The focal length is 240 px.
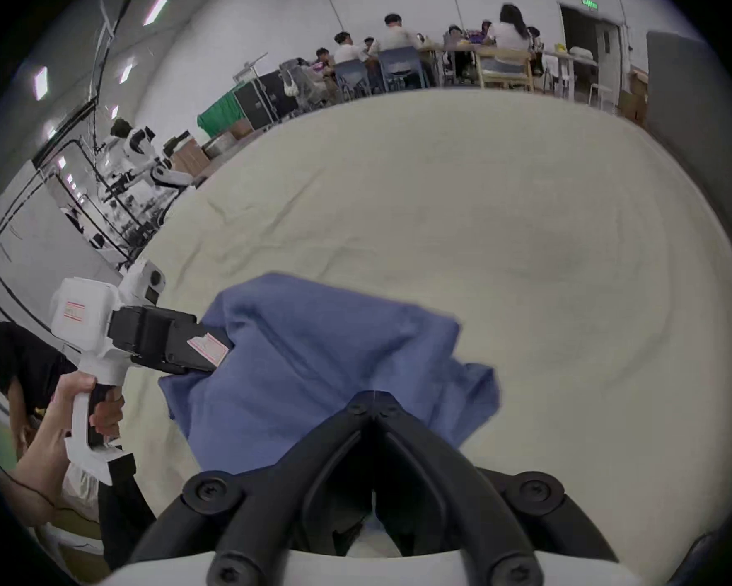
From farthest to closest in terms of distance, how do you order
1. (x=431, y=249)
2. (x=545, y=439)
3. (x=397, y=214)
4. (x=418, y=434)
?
(x=397, y=214) > (x=431, y=249) > (x=545, y=439) > (x=418, y=434)

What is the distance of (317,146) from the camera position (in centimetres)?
54.4

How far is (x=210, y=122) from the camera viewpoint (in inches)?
218.33

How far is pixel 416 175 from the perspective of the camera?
0.318 meters

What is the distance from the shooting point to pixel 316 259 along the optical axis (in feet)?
0.903

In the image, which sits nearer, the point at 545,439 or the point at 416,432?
the point at 416,432

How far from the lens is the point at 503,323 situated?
6.58 inches

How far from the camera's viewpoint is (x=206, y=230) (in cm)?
47.5

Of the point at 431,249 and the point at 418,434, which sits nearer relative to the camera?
the point at 418,434

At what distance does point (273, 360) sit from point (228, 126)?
9.221 meters

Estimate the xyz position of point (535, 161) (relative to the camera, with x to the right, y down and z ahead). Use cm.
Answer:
(26.5, -21.0, 27.2)

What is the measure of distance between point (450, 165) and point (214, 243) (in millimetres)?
457

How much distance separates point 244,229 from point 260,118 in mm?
5322

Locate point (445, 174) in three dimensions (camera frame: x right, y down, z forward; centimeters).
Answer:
(11.3, -17.2, 30.1)

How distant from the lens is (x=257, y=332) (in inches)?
6.27

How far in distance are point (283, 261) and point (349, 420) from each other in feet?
0.824

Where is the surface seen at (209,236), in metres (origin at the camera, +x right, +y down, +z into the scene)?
(-0.351, -0.128, 0.447)

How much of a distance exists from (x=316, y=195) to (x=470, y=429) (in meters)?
0.379

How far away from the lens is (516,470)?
10.6 cm

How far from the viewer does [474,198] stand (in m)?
0.256

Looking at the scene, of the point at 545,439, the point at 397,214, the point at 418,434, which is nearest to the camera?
the point at 418,434

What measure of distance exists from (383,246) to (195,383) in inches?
9.37

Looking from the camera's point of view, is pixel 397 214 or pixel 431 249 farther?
pixel 397 214
